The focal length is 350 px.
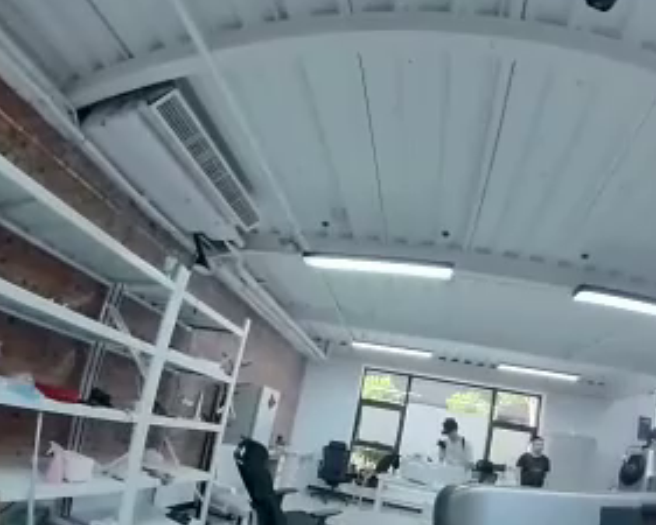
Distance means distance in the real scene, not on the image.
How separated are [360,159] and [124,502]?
256.1cm

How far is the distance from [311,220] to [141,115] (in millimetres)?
1552

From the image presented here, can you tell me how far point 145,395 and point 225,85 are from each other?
1758 mm

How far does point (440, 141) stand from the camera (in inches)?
80.77

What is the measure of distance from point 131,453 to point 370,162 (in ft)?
7.591

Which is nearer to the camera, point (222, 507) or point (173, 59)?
point (173, 59)

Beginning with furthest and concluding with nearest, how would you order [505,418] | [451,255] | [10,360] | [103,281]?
[505,418], [451,255], [103,281], [10,360]

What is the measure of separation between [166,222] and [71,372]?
1.346 meters

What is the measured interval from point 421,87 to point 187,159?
1.402 metres

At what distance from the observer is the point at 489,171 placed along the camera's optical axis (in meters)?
2.092

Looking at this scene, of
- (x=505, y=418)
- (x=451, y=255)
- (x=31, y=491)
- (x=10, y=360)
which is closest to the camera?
(x=31, y=491)

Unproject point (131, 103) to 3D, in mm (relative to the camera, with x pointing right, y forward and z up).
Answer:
(-1090, 1907, 952)

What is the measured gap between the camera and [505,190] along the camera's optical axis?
7.288ft

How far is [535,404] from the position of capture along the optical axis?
417.7cm

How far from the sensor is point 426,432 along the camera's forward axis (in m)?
4.324

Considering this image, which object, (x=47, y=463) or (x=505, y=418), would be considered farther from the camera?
(x=505, y=418)

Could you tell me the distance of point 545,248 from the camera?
2.683 metres

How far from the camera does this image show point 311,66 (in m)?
1.825

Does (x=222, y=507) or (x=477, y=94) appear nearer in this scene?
(x=477, y=94)

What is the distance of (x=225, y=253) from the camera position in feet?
10.452

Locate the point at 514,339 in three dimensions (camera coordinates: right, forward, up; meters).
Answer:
(2.466, 4.240, -0.913)

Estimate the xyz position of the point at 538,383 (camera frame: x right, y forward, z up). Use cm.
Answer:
(299.3, 431.0, -157.2)

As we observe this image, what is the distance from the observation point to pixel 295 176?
8.605ft
